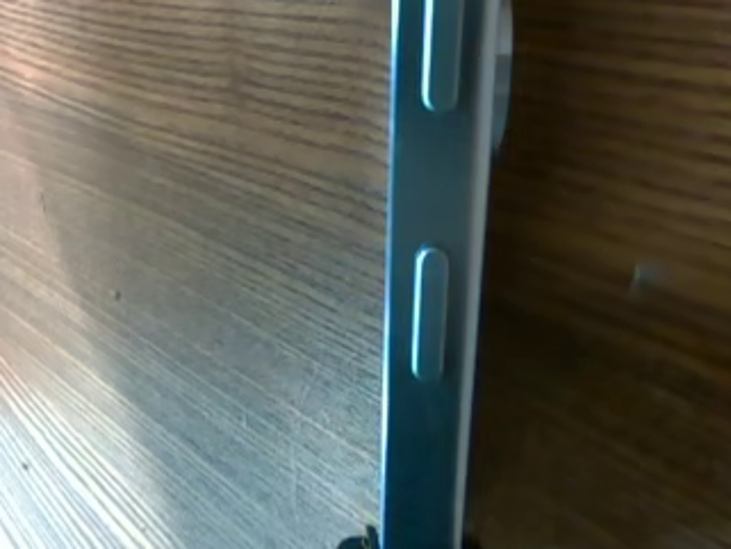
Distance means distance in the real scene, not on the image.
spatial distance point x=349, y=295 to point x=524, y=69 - 6 cm
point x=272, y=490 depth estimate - 18 cm
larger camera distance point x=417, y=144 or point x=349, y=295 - Point x=349, y=295
